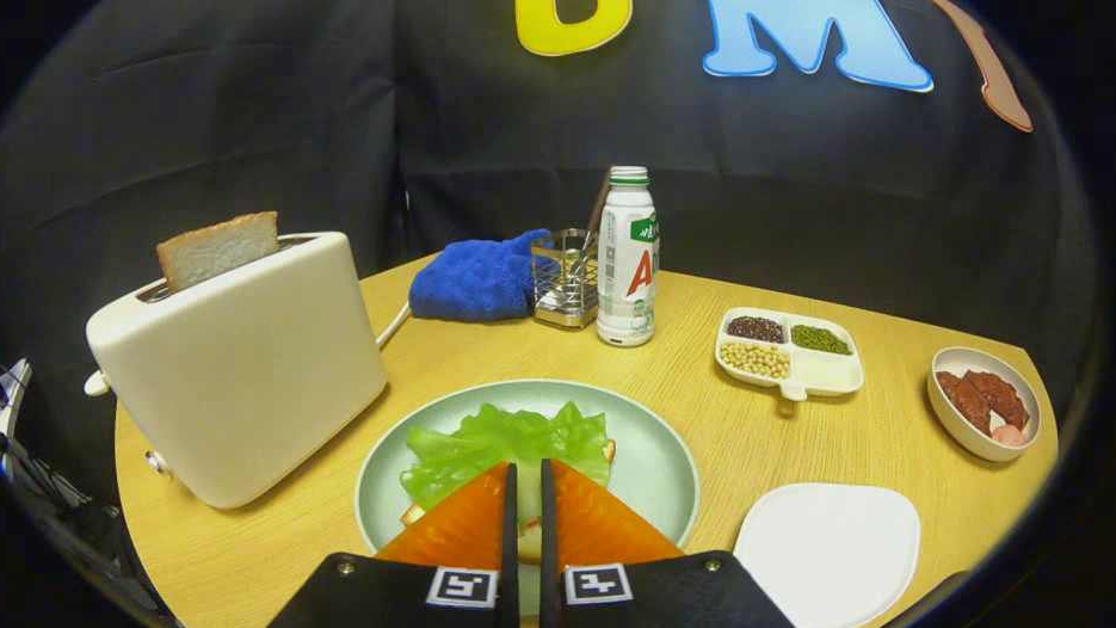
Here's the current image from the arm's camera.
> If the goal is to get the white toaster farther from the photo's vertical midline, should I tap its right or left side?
right
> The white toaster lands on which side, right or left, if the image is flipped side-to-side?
right
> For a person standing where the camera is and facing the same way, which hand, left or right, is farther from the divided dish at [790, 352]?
left
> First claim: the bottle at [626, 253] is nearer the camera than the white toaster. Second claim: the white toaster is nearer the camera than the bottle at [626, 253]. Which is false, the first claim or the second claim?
the first claim
